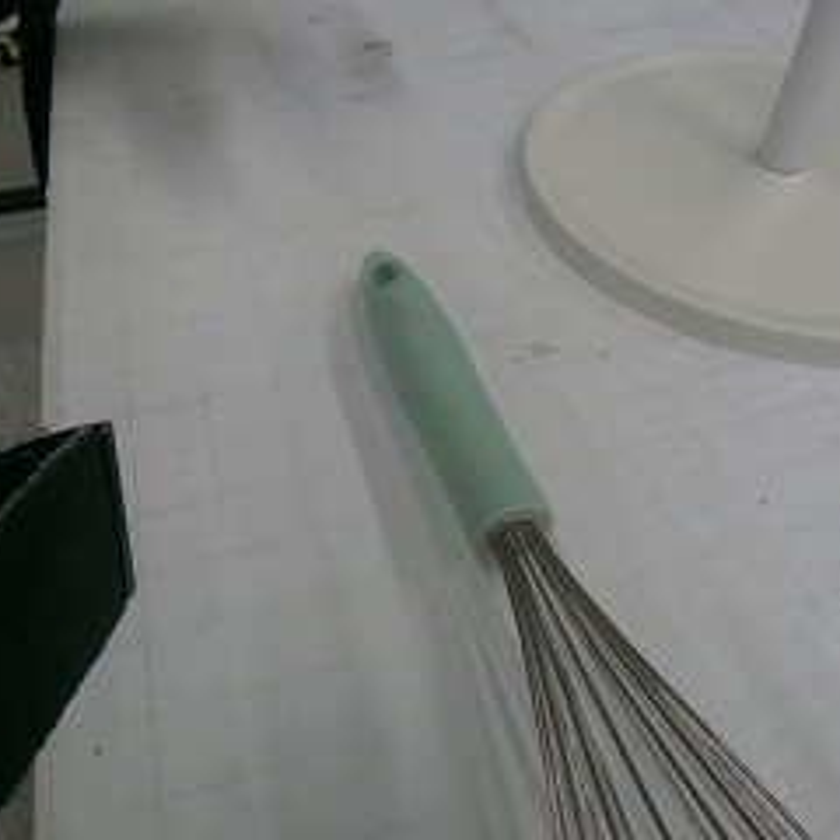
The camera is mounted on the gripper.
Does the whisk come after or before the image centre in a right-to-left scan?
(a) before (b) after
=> (a) before
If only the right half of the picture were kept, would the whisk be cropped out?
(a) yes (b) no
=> (b) no
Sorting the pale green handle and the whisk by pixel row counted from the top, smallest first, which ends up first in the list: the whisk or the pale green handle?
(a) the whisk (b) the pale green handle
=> (b) the pale green handle
